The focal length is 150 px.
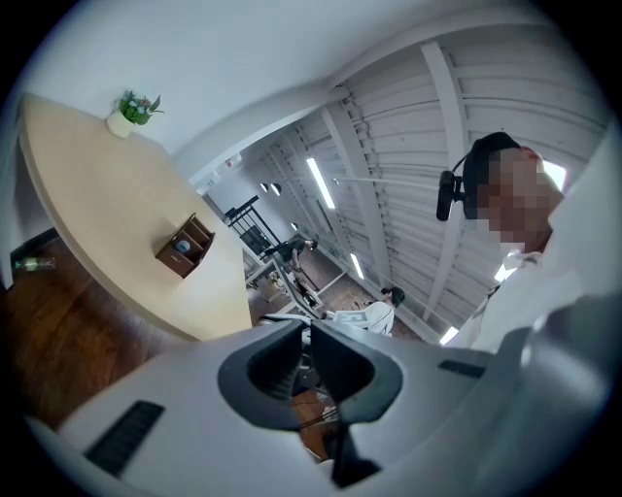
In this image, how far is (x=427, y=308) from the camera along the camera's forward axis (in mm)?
2708

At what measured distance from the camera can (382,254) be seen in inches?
131.42

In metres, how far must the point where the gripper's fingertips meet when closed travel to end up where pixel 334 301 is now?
4.341

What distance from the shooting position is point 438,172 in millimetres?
1300

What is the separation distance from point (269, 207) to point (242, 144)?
10.439 ft

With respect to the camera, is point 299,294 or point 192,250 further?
point 299,294

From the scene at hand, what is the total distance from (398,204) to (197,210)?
2670 mm

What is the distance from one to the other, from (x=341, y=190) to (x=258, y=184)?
106.09 inches

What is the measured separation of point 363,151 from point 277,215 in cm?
329.0

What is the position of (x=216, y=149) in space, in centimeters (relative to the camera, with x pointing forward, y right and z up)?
(113.9, -93.0, 96.6)

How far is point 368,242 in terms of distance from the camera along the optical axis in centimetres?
380.1

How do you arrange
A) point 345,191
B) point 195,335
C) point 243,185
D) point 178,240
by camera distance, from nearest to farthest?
point 195,335, point 178,240, point 345,191, point 243,185

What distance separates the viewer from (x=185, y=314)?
0.862 feet

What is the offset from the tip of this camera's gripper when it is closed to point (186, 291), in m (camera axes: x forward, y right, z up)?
(0.202, -0.339, -0.065)

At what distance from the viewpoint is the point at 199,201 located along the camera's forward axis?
2.738 feet

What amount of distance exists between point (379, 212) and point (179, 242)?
3.037 m

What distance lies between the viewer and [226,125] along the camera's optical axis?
3.480ft

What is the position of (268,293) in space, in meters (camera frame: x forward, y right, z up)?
(3.095, -0.926, -1.029)

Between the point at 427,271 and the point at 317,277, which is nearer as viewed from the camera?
the point at 427,271

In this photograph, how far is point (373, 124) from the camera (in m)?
1.557

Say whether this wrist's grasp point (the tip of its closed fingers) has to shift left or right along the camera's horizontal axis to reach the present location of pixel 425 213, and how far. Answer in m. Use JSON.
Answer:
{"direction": "right", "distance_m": 1.726}

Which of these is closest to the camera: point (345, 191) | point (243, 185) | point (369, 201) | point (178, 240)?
point (178, 240)

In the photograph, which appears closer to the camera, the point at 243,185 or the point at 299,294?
the point at 299,294

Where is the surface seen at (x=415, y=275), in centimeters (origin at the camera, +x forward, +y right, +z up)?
(292.8, 242.3, -64.4)

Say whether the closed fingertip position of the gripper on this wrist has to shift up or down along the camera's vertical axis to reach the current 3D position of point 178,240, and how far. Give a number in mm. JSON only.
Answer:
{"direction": "up", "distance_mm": 72}

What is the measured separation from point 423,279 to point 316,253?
118.68 inches

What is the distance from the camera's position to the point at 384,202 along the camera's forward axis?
246.5 cm
